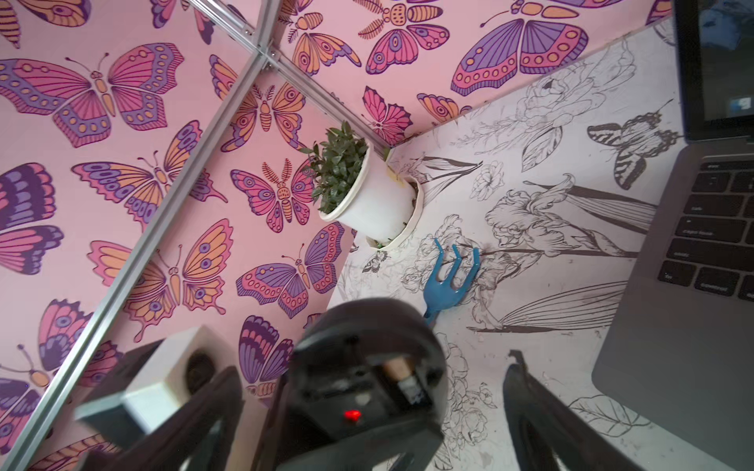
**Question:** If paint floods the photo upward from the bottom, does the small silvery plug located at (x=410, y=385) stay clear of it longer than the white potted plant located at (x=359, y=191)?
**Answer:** No.

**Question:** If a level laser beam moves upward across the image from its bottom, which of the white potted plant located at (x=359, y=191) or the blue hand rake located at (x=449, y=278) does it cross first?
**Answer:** The blue hand rake.

